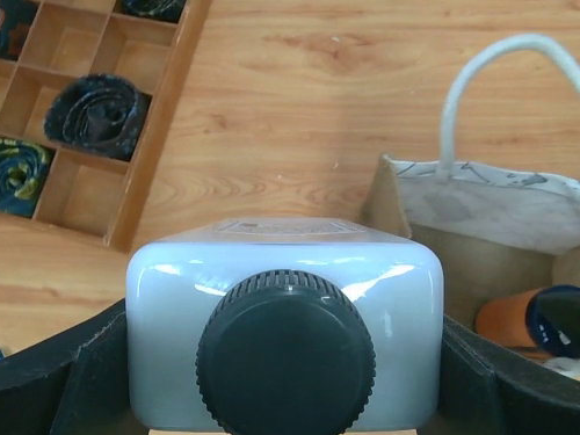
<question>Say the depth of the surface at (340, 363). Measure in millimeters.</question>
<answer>84 mm.</answer>
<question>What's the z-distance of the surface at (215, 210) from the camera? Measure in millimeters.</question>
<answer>509 mm.</answer>
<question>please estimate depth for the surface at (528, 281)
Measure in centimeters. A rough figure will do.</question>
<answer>47 cm.</answer>
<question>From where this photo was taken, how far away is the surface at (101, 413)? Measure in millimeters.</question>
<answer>89 mm.</answer>
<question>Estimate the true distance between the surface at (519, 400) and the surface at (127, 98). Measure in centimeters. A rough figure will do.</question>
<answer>49 cm.</answer>
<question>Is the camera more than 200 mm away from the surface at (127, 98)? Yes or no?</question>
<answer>Yes.</answer>
